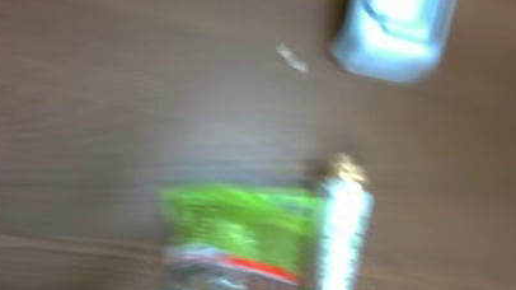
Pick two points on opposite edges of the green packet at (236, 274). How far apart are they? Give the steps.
Physical span ≈ 12.7 cm
Endpoints: (166, 265), (299, 283)
Apparent span = sqrt((299 - 166)^2 + (283 - 265)^2) = 134 px
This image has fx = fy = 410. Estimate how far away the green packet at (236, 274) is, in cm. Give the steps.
Distance = focal length * physical span / apparent span = 410 * 12.7 / 134 = 38.9 cm
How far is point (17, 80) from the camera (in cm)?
35.3
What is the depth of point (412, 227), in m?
0.479
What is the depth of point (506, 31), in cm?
54.2
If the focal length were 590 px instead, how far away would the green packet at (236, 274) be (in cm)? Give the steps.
Distance = focal length * physical span / apparent span = 590 * 12.7 / 134 = 55.9 cm
